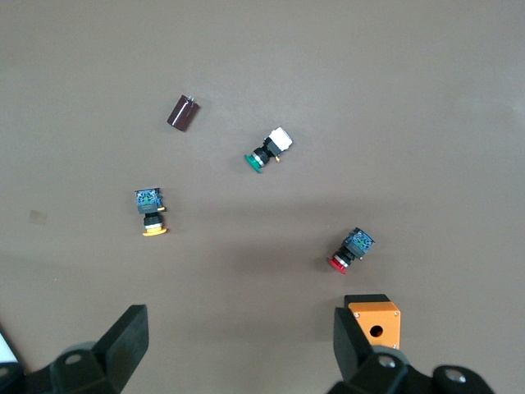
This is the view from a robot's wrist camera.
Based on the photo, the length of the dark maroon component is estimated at five centimetres.
